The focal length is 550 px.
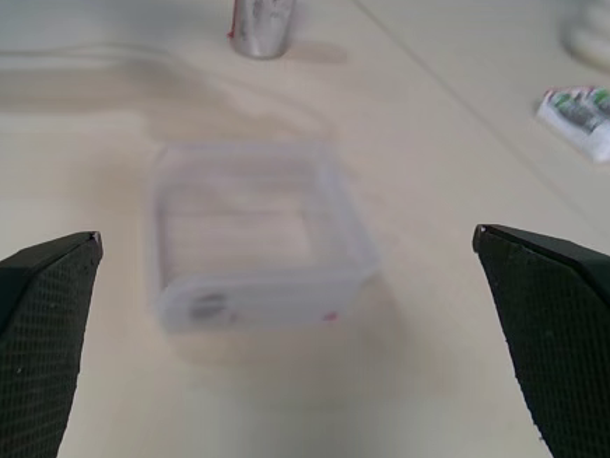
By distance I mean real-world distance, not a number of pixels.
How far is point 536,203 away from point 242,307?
24.6 centimetres

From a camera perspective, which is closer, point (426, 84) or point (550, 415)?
point (550, 415)

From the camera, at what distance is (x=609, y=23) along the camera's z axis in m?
0.60

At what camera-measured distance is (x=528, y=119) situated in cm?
51.4

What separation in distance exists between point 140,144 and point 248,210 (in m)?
0.10

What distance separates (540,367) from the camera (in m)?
0.09

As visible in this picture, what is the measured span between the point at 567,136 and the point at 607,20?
0.654 ft

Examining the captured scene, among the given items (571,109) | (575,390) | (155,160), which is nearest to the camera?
(575,390)

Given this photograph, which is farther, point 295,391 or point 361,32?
point 361,32

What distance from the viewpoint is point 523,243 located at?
0.09m

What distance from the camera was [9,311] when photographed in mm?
64

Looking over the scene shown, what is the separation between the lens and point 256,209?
1.158ft

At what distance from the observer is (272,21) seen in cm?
48.2

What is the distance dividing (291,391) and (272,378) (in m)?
0.01

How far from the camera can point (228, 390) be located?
257 millimetres

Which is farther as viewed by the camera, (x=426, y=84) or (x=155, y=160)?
(x=426, y=84)

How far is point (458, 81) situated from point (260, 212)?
294 millimetres

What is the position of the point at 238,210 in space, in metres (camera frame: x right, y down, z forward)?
(-0.042, -0.012, 0.348)

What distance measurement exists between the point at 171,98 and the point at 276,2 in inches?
5.13

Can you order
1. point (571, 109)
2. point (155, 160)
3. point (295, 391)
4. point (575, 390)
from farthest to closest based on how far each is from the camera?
1. point (571, 109)
2. point (155, 160)
3. point (295, 391)
4. point (575, 390)

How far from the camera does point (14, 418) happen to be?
0.209 ft

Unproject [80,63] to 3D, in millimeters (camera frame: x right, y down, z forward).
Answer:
(-189, -139, 443)

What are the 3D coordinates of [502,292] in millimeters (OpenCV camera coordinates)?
(34, 11, 99)
